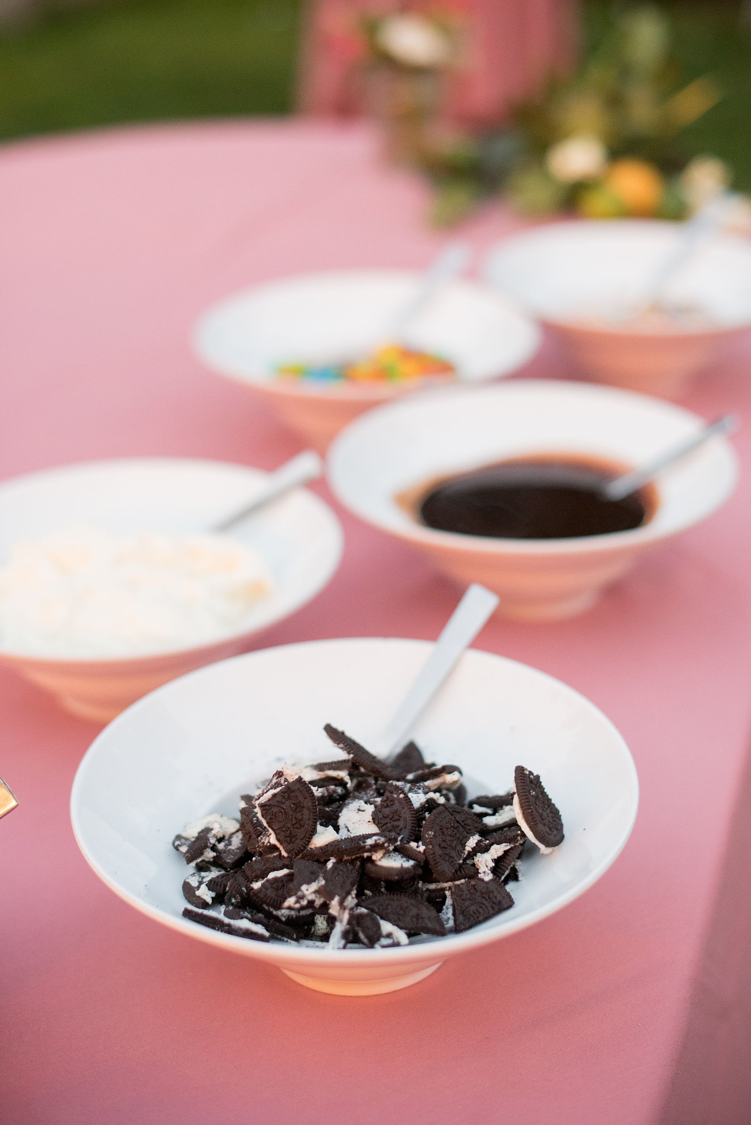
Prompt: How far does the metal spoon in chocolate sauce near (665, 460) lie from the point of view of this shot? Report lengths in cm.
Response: 100.6

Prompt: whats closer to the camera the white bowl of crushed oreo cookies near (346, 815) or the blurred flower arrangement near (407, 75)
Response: white bowl of crushed oreo cookies

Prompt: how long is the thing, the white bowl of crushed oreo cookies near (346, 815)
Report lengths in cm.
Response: 23.1

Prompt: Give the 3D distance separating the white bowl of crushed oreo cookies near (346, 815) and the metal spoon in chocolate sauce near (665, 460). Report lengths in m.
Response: 0.384

